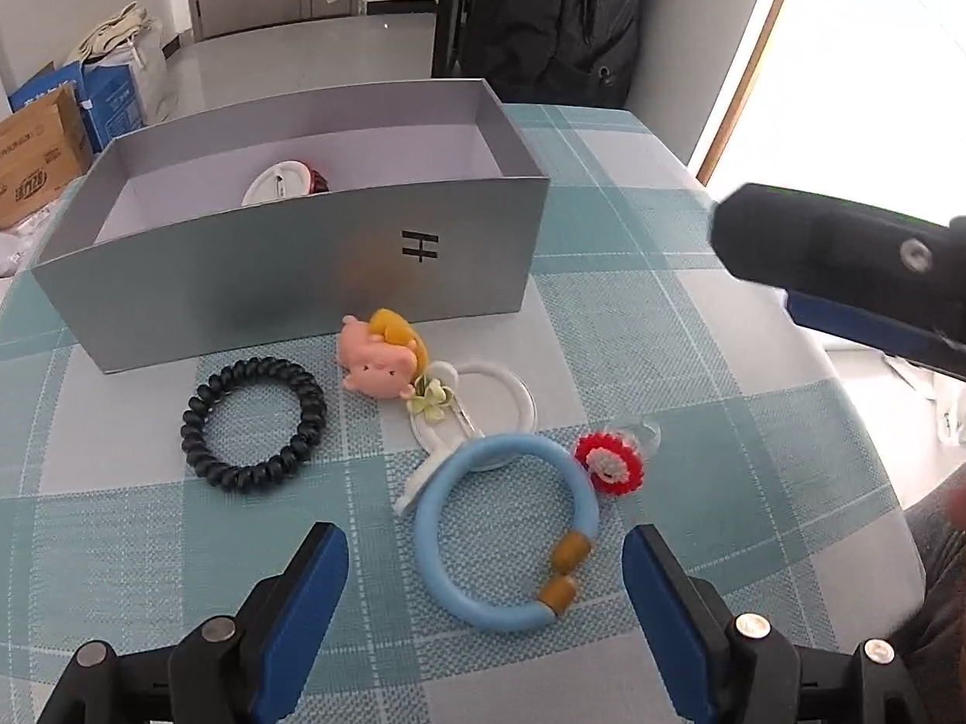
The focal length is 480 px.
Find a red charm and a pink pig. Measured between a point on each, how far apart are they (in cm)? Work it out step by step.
Red charm: pixel (609, 457), depth ≈ 14.0 cm
Pink pig: pixel (382, 370), depth ≈ 14.5 cm
Gap in the image plane ≈ 7.4 cm
Depth gap = 14.5 - 14.0 = 0.5 cm
Straight-line distance = √(gap in the image plane² + depth gap²) = √(7.4² + 0.5²) = 7.4 cm
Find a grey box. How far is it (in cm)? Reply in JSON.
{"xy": [154, 265], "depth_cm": 12.0}
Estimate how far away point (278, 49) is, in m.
1.36
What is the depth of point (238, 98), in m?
1.11
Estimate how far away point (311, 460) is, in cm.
14.6
